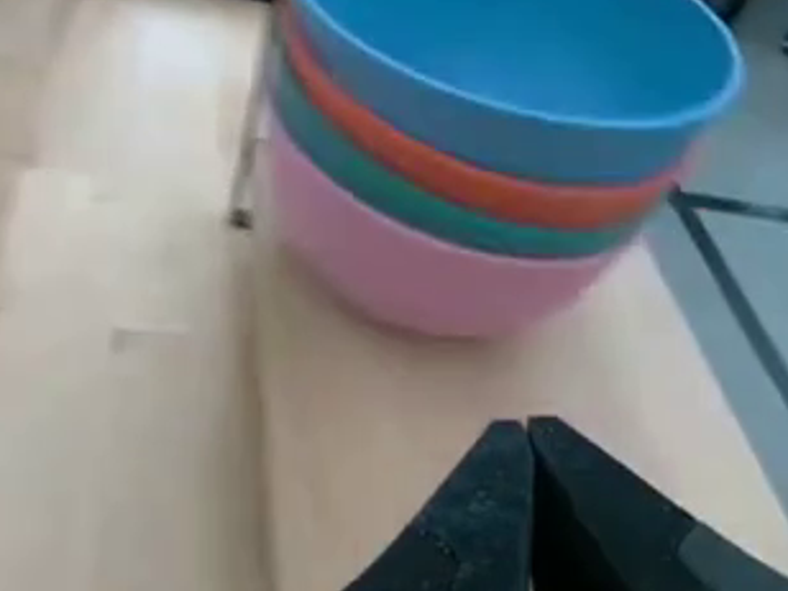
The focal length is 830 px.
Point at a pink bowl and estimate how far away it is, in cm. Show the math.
Location: (443, 290)
Edge pixels: (273, 201), (564, 306)
Size in pixels = sqrt((564 - 273)^2 + (306 - 201)^2) = 309 px
Actual size: about 10.8 cm
Distance = focal length * actual size / size in pixels = 830 * 10.8 / 309 = 29.0 cm
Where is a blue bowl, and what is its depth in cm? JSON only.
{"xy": [528, 49], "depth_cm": 32.7}
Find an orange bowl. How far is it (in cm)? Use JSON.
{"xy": [518, 200], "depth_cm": 23.7}
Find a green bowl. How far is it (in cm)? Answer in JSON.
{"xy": [351, 167], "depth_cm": 24.5}
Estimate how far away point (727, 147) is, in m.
2.603
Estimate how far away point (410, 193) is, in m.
0.241
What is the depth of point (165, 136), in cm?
43.2
